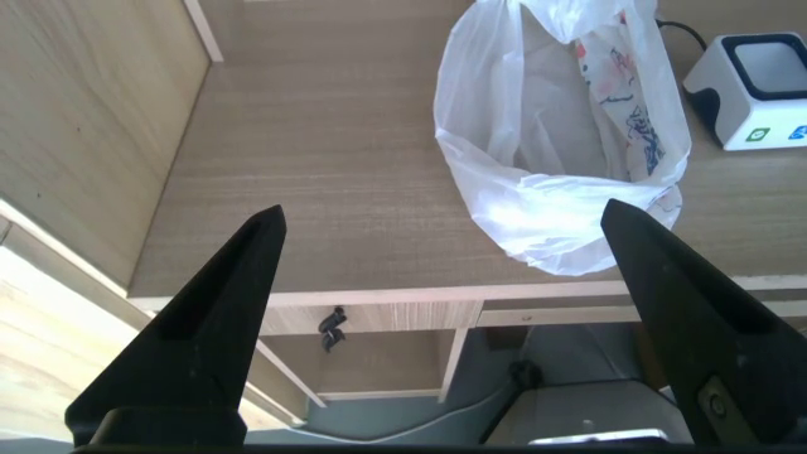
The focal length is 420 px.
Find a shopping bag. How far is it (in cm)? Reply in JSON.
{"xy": [554, 139], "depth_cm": 42.9}
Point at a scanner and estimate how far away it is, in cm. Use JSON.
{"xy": [753, 69], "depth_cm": 40.8}
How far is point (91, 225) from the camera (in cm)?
31.5
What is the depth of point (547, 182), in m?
0.293
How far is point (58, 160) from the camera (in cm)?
28.6
